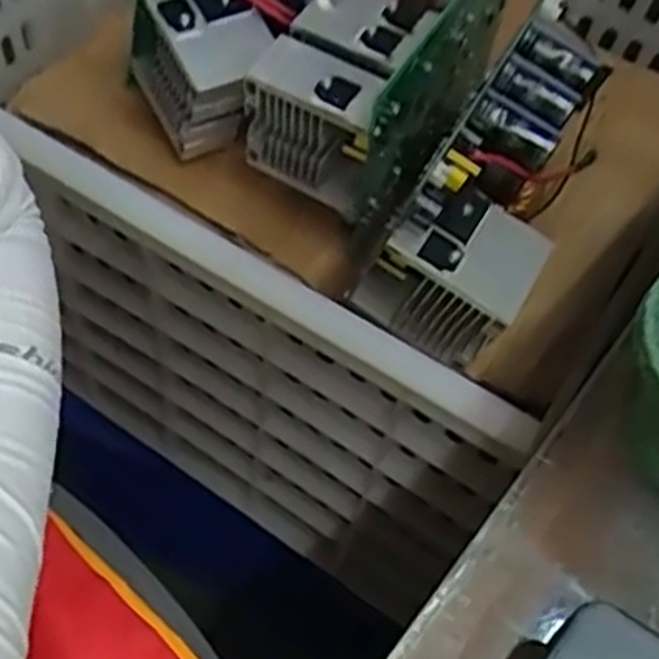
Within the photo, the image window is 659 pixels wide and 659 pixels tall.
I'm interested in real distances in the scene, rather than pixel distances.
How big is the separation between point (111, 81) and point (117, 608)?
325 mm

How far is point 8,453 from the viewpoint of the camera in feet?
0.93

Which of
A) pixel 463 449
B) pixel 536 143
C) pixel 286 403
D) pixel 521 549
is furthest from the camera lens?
pixel 286 403

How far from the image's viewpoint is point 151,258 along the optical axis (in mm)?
547

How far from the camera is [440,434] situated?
503 mm

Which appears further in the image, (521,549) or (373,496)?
(373,496)

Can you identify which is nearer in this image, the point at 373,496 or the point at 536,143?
the point at 536,143

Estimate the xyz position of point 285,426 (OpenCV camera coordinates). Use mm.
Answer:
(-30, 65, 610)

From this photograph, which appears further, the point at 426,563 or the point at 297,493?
the point at 297,493

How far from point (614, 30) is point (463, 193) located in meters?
0.43

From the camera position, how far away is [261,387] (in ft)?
1.90

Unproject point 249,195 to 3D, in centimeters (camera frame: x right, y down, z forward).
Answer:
(-4.7, -7.9, 53.4)

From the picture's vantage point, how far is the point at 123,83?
22.42 inches

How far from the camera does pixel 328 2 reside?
47.9cm

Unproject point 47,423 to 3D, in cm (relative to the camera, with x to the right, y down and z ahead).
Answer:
(-9.6, 3.2, 30.4)

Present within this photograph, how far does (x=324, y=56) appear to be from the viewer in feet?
1.49

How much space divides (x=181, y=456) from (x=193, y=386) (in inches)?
4.80

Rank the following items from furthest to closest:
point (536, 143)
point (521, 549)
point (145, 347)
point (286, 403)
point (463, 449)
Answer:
point (145, 347) → point (286, 403) → point (463, 449) → point (536, 143) → point (521, 549)

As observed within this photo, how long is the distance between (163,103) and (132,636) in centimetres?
28.8

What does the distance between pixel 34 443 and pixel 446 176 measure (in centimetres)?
21.7

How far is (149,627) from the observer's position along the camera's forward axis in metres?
0.43

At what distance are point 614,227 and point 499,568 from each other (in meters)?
0.33

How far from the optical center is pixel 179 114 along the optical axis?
1.635ft
